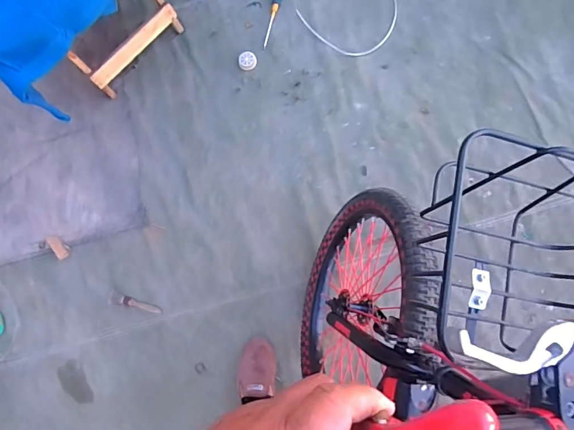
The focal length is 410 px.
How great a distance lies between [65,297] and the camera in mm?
1120

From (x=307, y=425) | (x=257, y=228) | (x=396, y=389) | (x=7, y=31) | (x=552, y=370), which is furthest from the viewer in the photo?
(x=257, y=228)

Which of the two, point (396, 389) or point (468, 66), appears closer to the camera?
point (396, 389)

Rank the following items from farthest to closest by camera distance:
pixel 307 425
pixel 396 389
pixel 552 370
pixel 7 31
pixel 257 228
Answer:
pixel 257 228 > pixel 7 31 > pixel 396 389 > pixel 552 370 > pixel 307 425

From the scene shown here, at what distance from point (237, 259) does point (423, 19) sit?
2.725ft

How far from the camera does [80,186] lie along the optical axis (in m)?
1.142

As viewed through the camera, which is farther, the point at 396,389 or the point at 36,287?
the point at 36,287

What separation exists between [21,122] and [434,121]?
1170 mm

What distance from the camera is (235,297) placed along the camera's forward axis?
3.650ft

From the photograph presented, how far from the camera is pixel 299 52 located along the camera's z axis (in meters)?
1.138

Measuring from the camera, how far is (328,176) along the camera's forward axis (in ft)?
3.696

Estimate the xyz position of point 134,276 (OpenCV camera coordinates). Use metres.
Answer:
(-0.433, 0.174, 1.121)

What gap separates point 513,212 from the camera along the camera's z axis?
106.9cm

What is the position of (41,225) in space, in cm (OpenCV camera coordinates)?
(-70.7, 3.2, 112.6)

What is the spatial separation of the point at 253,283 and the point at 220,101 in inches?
20.62

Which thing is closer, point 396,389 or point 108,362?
point 396,389

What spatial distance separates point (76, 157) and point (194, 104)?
37.8cm

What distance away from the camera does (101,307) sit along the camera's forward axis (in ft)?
3.643

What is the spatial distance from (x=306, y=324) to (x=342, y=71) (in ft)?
2.300

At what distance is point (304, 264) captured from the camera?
42.86 inches

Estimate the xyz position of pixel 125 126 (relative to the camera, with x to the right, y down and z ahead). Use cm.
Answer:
(-47.1, -25.6, 115.2)

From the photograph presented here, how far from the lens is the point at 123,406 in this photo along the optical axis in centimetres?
110.9

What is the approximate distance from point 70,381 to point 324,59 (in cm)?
114.9
